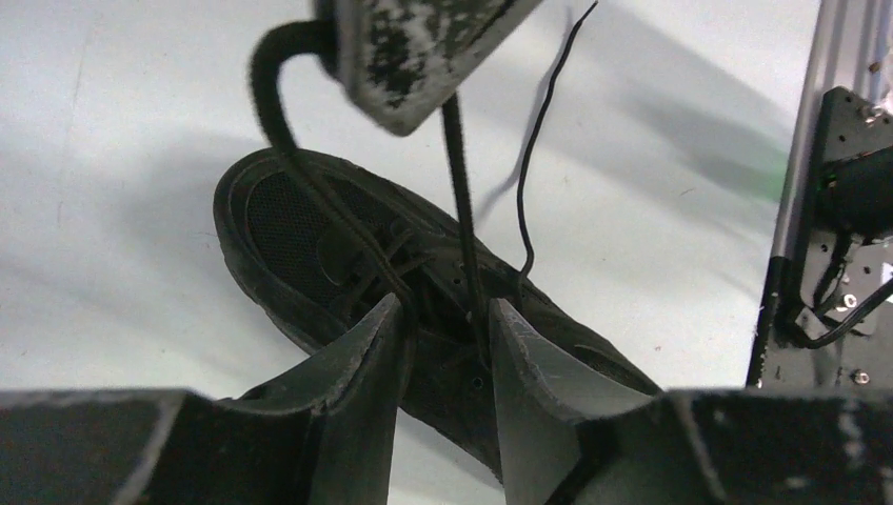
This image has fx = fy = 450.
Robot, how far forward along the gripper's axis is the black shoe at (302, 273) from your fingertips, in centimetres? 3.9
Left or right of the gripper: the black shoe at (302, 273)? left
